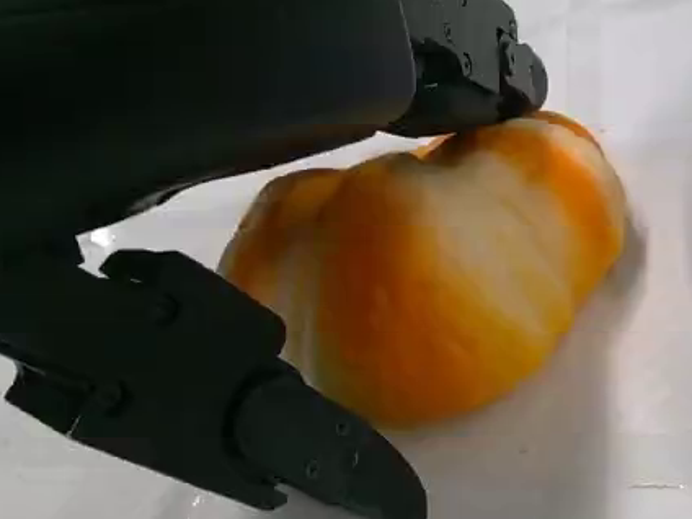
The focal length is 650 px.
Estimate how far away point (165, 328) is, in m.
0.086
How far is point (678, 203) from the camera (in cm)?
16.9
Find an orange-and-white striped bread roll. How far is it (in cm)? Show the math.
Pixel: (434, 283)
Edges: (402, 152), (466, 413)
Apparent size = √((466 - 402)² + (413 - 152)²) = 269 px
Actual size ≈ 5.6 cm
Distance from the camera = focal length × actual size / apparent size = 650 × 5.6 / 269 = 13.5 cm
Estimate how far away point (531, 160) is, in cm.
14.1
